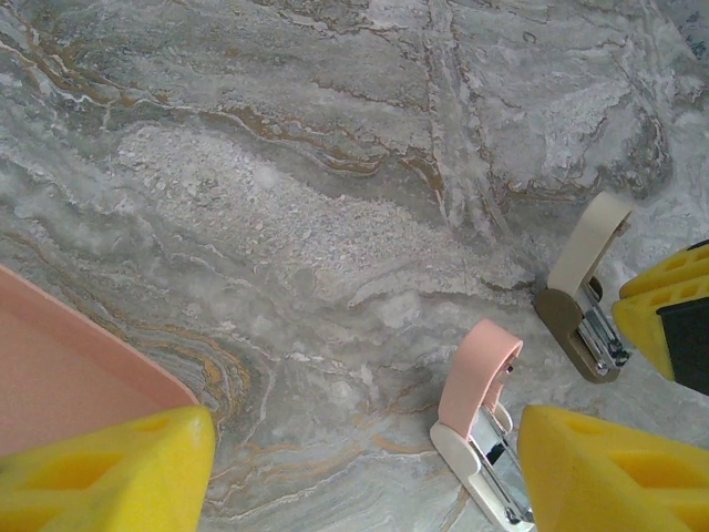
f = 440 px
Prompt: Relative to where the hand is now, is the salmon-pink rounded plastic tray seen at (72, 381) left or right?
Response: Left

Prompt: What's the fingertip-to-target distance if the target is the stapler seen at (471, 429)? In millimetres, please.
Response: 110 mm

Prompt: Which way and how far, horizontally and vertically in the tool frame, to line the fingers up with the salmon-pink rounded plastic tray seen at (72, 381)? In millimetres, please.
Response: Left 105 mm and down 32 mm

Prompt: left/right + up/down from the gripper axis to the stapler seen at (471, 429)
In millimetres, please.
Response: Right 46 mm and down 71 mm

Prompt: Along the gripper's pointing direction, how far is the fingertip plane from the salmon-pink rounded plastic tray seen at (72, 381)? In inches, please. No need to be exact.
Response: 2 in

